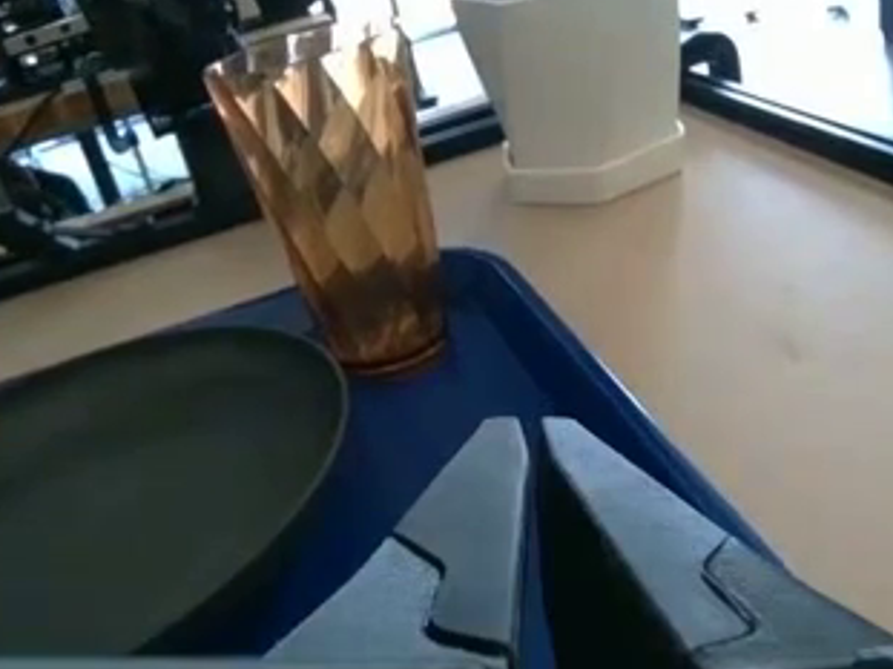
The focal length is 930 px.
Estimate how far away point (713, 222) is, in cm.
54.8
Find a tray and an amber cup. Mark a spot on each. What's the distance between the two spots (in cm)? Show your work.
Tray: at (515, 368), depth ≈ 45.1 cm
Amber cup: at (311, 90), depth ≈ 41.7 cm
Difference in the image plane ≈ 15.7 cm
Depth difference = 45.1 - 41.7 = 3.4 cm
Distance = √(difference in the image plane² + depth difference²) = √(15.7² + 3.4²) = 16.1 cm
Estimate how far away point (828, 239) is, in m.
0.492
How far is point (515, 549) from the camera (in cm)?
7.2
